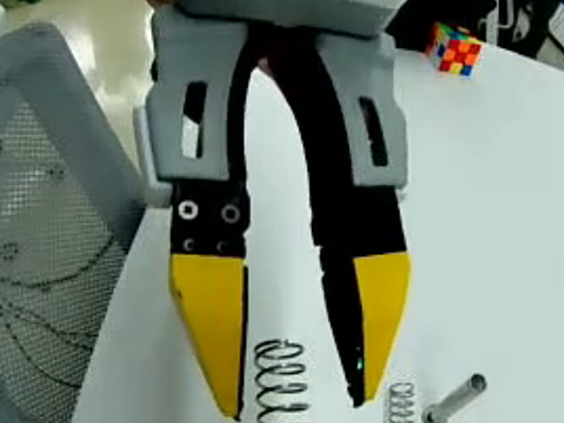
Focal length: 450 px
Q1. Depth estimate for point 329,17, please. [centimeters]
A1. Somewhere near 14 centimeters.

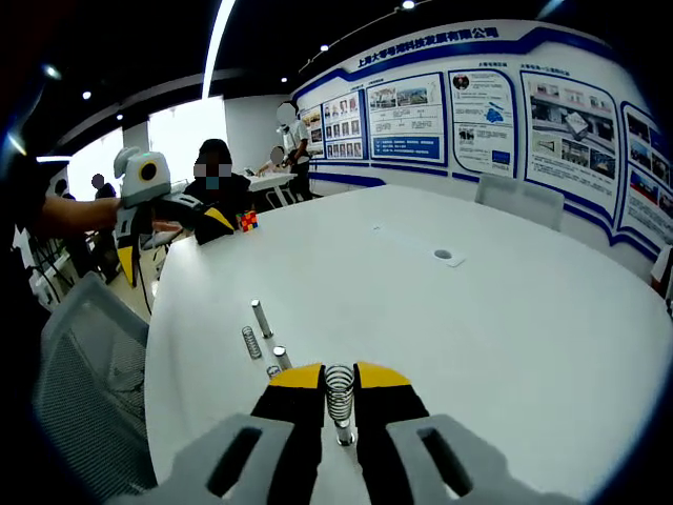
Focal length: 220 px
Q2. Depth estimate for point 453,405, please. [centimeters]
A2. Somewhere near 17 centimeters.

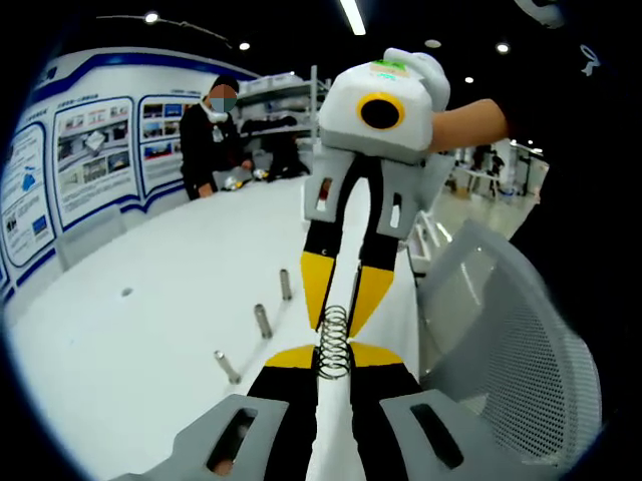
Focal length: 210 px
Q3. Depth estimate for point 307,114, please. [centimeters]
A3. Somewhere near 209 centimeters.

